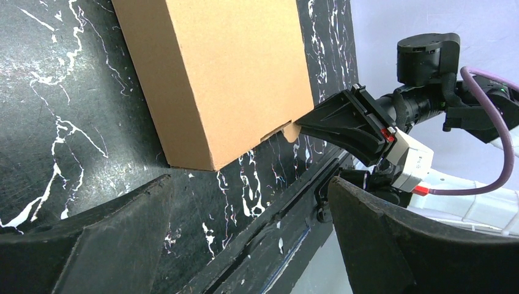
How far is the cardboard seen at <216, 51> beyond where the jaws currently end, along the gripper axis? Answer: 10.6 cm.
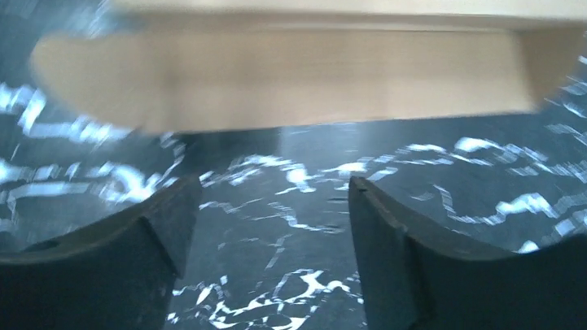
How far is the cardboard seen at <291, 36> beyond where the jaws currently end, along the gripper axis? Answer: 10.2 cm.
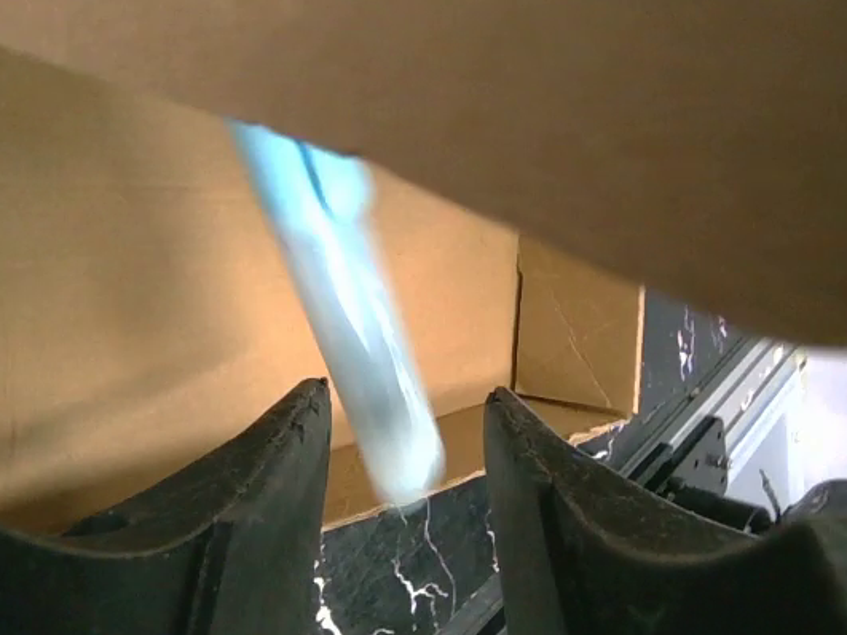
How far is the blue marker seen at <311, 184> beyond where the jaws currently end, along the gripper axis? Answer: 2.3 cm.
